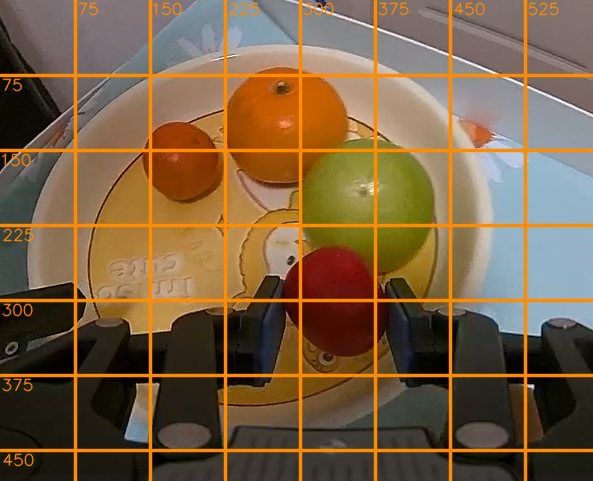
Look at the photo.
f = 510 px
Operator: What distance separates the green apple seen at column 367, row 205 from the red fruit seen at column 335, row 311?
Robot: about 0.056 m
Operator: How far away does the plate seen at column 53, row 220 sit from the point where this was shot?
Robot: about 0.215 m
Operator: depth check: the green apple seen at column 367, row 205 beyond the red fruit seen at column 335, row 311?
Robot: yes
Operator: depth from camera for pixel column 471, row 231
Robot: about 0.190 m
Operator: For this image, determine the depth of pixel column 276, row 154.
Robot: about 0.215 m
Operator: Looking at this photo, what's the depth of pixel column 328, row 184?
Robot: about 0.181 m
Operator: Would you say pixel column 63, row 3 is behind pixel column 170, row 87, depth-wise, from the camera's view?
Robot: yes
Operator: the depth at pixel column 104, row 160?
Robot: about 0.244 m
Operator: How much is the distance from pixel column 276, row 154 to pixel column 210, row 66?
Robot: about 0.079 m
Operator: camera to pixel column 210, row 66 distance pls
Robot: about 0.257 m
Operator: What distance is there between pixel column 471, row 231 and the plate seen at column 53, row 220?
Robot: about 0.182 m
